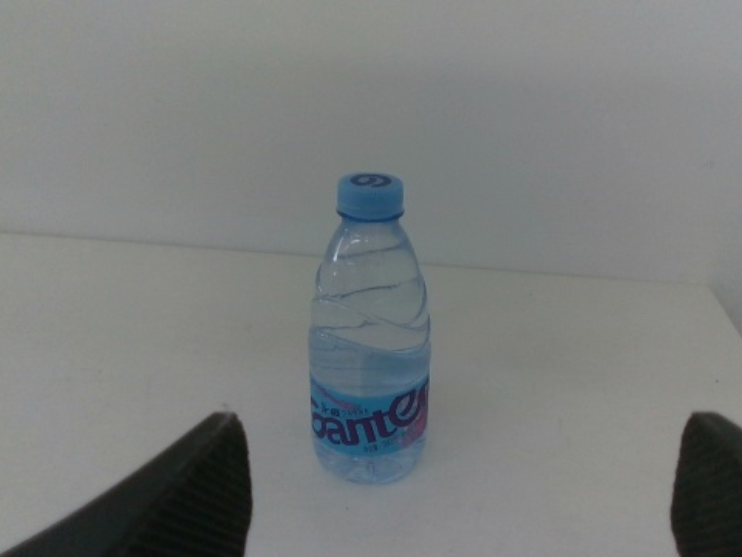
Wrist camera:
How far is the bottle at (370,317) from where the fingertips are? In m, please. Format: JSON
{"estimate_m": 0.220}
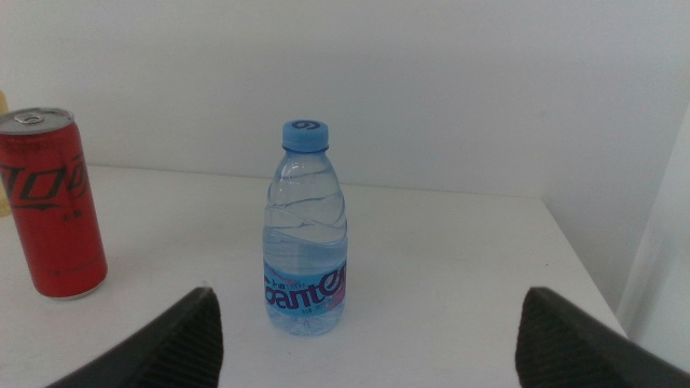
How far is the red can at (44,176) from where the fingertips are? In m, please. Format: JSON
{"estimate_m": 0.331}
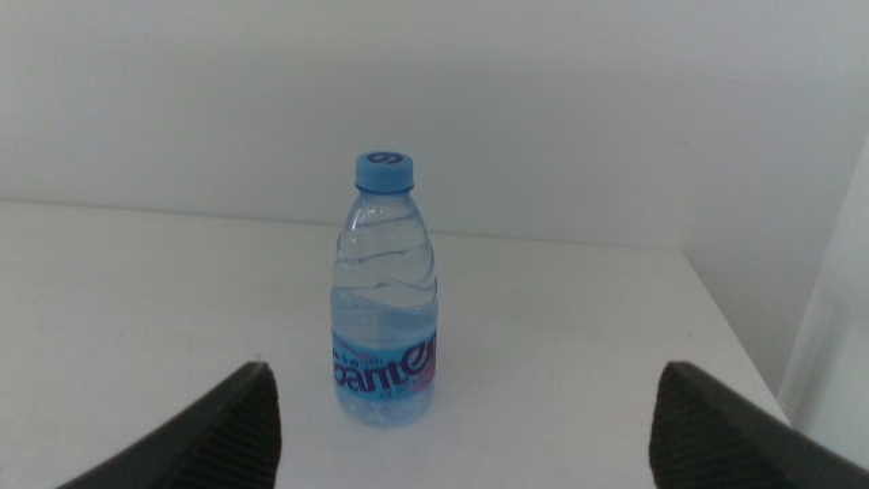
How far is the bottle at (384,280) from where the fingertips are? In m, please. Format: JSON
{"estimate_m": 0.220}
